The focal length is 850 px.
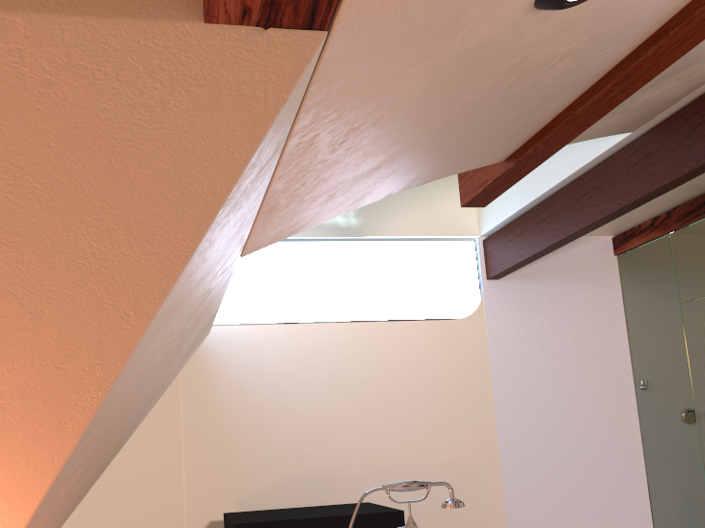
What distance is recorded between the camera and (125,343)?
122cm

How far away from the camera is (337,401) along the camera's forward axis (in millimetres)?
5556

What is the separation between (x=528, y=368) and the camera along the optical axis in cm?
589

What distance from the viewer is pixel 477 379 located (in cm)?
579

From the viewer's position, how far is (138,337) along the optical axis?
1.22 m

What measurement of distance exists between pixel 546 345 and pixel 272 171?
194 inches

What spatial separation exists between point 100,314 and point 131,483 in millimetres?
4322

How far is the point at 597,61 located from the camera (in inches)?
83.2

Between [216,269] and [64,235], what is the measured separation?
1.71ft

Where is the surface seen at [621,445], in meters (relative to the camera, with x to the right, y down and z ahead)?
(1.88, 1.27, 5.91)

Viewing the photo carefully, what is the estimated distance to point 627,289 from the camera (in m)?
6.11

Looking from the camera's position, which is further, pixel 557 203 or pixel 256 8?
pixel 557 203

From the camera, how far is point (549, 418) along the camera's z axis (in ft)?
19.1

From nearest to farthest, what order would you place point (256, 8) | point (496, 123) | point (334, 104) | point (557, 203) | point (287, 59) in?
point (256, 8), point (287, 59), point (334, 104), point (496, 123), point (557, 203)

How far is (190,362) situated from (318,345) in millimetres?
838

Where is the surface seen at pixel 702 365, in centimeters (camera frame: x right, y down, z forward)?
(217, 63, 526)

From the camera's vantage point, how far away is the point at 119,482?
5.16m

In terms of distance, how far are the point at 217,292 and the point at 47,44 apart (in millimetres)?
1164

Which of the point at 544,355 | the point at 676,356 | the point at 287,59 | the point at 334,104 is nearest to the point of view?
the point at 287,59

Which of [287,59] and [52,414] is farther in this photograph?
[52,414]

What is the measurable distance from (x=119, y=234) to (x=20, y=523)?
0.81 metres

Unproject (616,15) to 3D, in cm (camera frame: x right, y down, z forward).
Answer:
(53, -50, 175)

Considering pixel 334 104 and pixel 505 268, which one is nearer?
pixel 334 104
